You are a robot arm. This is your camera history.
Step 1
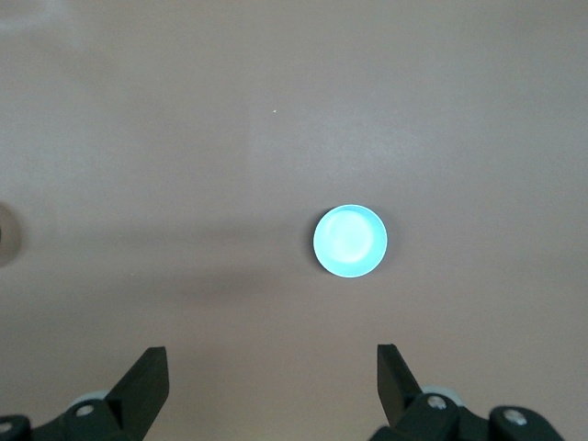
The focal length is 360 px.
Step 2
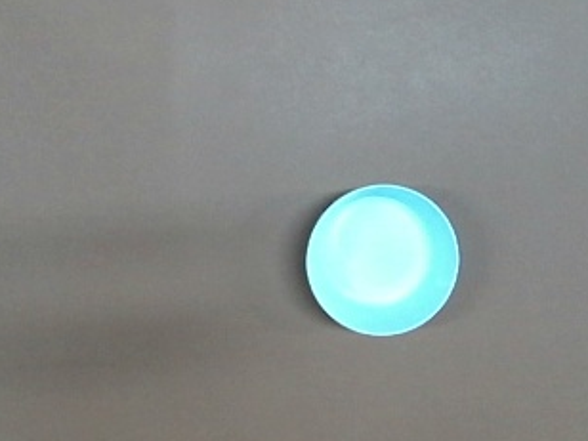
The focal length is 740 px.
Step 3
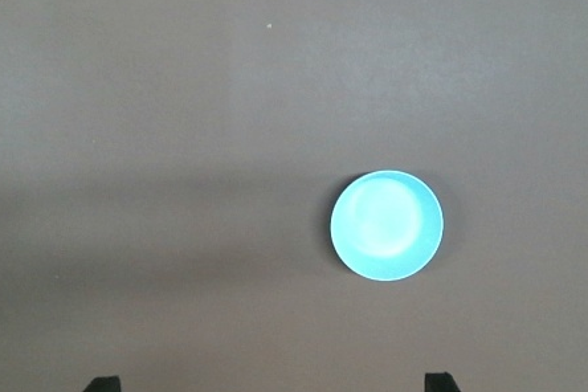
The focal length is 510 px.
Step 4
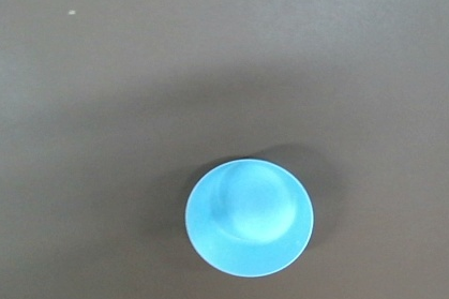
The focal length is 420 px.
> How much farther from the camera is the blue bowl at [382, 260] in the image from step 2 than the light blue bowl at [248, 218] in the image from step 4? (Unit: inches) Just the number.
7.2
